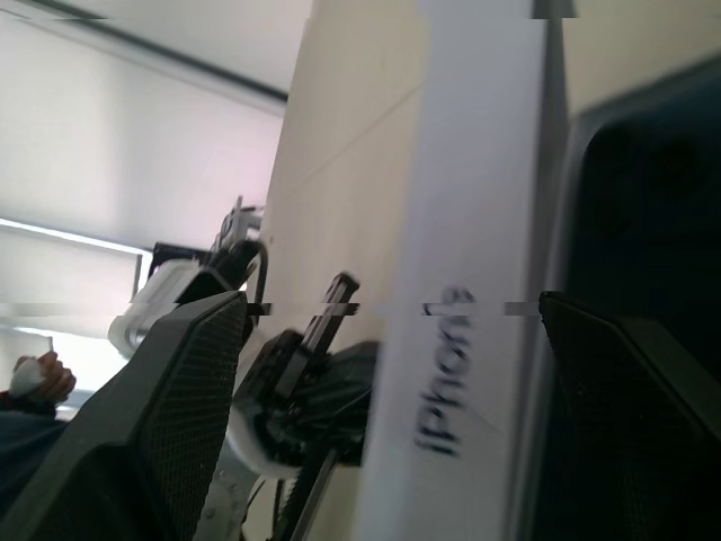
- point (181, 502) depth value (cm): 7
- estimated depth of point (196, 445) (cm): 7
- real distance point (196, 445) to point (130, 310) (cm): 14
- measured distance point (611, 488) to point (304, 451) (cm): 14
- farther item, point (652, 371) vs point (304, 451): point (304, 451)
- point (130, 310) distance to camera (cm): 19
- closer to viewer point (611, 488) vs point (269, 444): point (611, 488)
